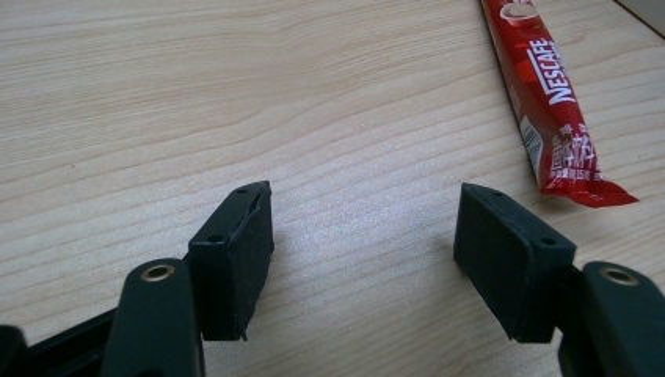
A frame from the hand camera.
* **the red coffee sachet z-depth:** 111 mm
